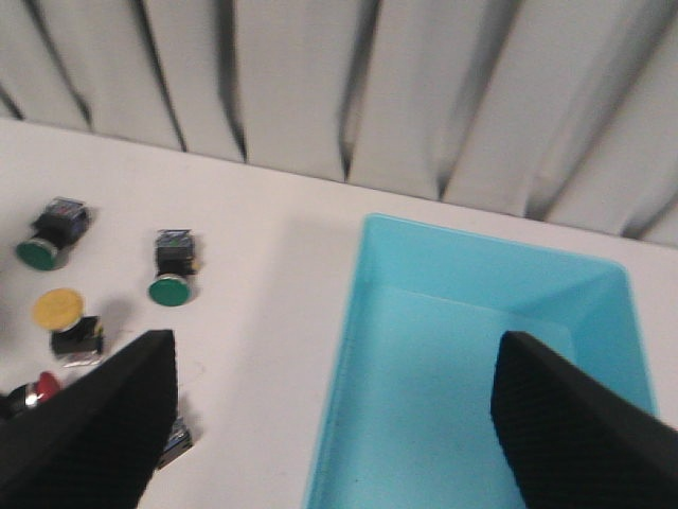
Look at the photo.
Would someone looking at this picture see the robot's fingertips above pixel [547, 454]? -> Yes.
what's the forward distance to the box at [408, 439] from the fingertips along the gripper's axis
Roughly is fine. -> The box: 264 millimeters.
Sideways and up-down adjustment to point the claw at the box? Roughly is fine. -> Translate 60 millimeters to the right and 247 millimeters down.
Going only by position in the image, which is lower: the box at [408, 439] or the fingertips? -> In the image, the box at [408, 439] appears lower than the fingertips.
